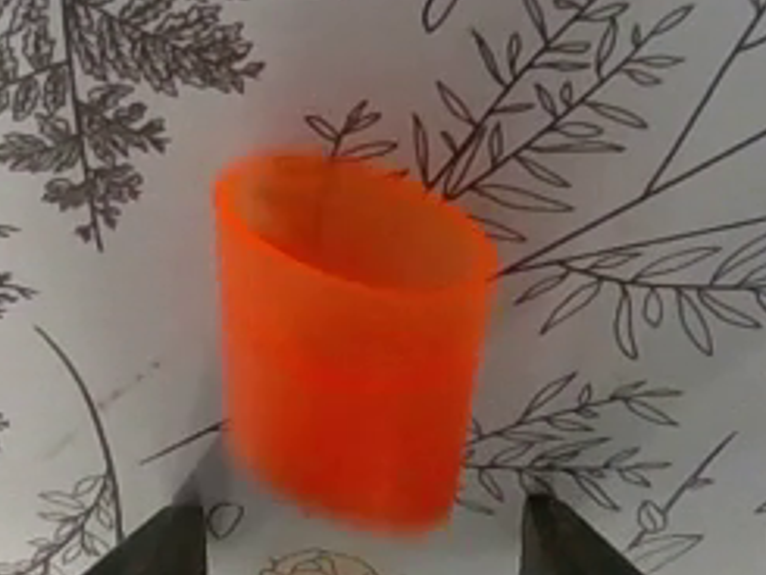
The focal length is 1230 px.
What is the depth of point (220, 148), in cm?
11.3
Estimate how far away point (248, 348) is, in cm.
12.5
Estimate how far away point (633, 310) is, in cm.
12.8
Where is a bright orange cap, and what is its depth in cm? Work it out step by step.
Location: (354, 276)
Endpoints: (222, 319), (477, 363)
Span in the image = sqrt((477 - 222)^2 + (363 - 319)^2) = 259 px
Real span ≈ 2.6 cm
Depth = focal length * real span / span in the image = 1230 * 2.6 / 259 = 12.3 cm
